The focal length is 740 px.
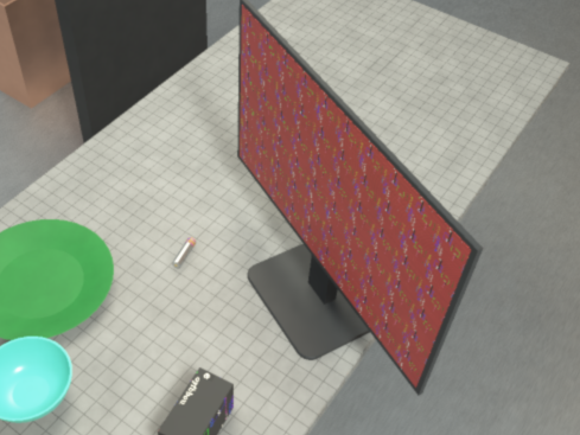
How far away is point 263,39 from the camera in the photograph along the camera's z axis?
111.6 centimetres

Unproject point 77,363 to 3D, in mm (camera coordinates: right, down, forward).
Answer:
(-353, 242, 1221)

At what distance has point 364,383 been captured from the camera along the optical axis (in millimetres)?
2261

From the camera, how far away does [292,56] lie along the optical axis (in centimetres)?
105.6

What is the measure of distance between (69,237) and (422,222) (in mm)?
738

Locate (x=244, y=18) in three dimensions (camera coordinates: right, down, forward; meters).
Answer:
(-0.070, -0.311, 1.147)

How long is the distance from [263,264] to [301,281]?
0.255 ft

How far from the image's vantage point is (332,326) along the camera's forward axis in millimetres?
1288

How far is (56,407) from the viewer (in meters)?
1.13

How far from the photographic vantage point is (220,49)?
5.896 feet

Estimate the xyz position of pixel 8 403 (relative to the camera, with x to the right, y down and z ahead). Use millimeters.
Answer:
(-445, 295, 1161)

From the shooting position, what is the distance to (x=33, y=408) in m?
1.16

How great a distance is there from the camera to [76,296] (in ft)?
4.27

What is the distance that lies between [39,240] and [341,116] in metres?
0.68

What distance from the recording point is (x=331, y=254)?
1.19m
